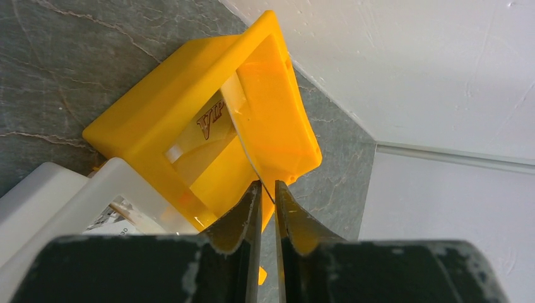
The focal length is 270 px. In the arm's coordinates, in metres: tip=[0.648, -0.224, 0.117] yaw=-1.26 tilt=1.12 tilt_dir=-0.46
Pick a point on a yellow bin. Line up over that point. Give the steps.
Yellow bin: pixel (207, 127)
Going straight down, the gripper lands at: (194, 170)
Gap right in the picture ~ 0.011 m
Gap up in the picture ~ 0.028 m
Picture right, in the arm's axes = (cos(yaw), sin(yaw)) = (cos(-1.26), sin(-1.26)) = (0.306, -0.952)
Picture up, in the arm's axes = (-sin(yaw), cos(yaw)) = (0.952, 0.306)
Move = gap right * picture right + gap up * picture up = 0.011 * (0.306, -0.952) + 0.028 * (0.952, 0.306) = (0.030, -0.002) m
New position = tip + move = (0.648, -0.224) + (0.030, -0.002) = (0.678, -0.226) m
Length of the move = sqrt(0.030**2 + (-0.002)**2) = 0.030 m
Already lined up (within 0.02 m)? 0.030 >= 0.02, so no
